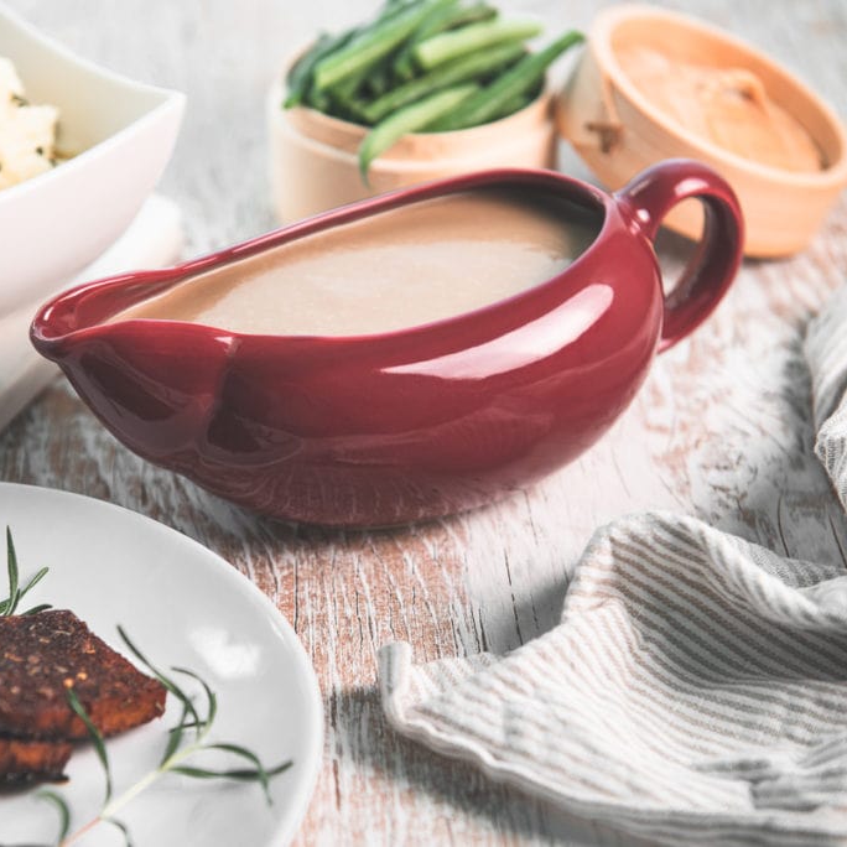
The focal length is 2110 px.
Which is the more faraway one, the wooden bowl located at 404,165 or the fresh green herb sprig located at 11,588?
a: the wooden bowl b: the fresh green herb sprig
a: the wooden bowl
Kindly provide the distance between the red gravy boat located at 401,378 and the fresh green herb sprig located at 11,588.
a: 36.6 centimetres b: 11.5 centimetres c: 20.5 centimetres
b: 11.5 centimetres
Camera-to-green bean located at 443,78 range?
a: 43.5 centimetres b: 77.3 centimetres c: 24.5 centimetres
b: 77.3 centimetres
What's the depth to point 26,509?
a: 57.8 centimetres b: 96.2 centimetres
a: 57.8 centimetres
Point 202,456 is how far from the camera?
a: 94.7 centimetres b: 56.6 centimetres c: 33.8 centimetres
b: 56.6 centimetres
